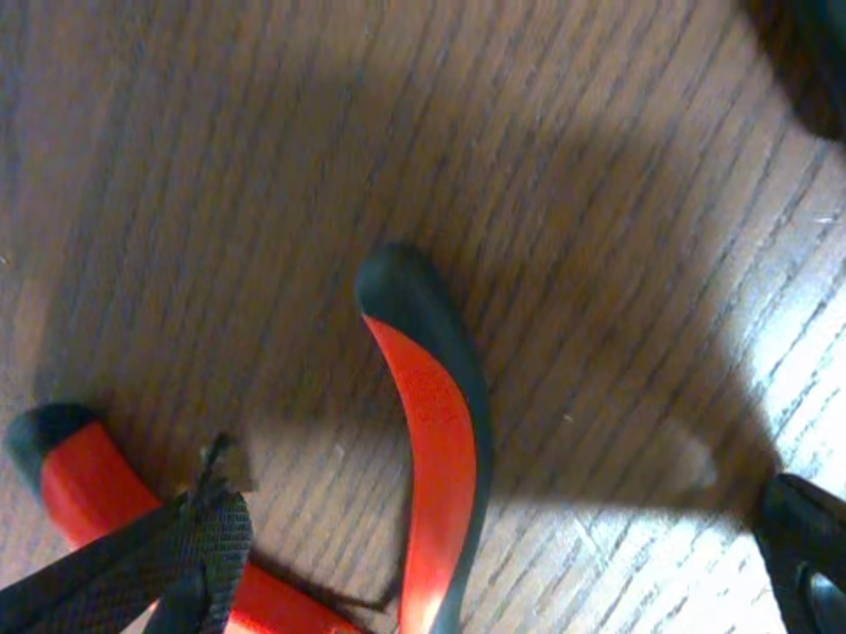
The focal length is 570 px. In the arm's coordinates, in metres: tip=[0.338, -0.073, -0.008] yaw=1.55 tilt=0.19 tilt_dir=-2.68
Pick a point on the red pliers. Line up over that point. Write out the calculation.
Red pliers: pixel (434, 439)
Going straight down, the gripper lands at: (501, 503)
Gap right in the image: about -0.009 m
Gap up in the image: about 0.017 m
Image right, in the arm's axes = (cos(yaw), sin(yaw)) = (cos(1.55), sin(1.55)) = (0.021, 1.000)
Image up, in the arm's axes = (-sin(yaw), cos(yaw)) = (-1.000, 0.021)
Move = gap right * image right + gap up * image up = -0.009 * (0.021, 1.000) + 0.017 * (-1.000, 0.021) = (-0.017, -0.009) m
Target = tip + move = (0.338, -0.073) + (-0.017, -0.009) = (0.321, -0.082) m
Distance to move = sqrt((-0.017)^2 + (-0.009)^2) = 0.019 m
Lined up already (within 0.02 m)? 0.019 < 0.02, so yes
